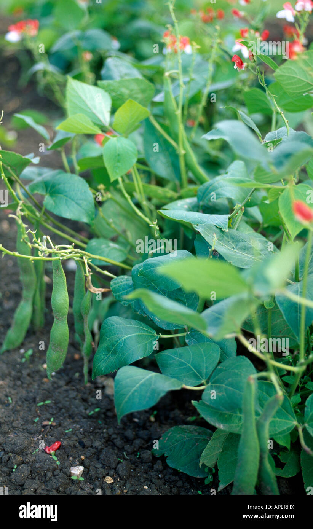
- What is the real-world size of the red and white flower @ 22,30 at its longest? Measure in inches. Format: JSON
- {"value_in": 3}
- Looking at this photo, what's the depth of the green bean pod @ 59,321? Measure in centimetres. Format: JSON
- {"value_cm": 86}
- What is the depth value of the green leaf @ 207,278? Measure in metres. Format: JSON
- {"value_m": 0.63}
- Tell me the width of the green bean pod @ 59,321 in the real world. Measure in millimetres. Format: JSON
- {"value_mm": 16}
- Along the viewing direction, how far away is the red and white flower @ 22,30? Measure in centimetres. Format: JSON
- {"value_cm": 122}
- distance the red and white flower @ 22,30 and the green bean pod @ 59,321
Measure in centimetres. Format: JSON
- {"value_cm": 63}
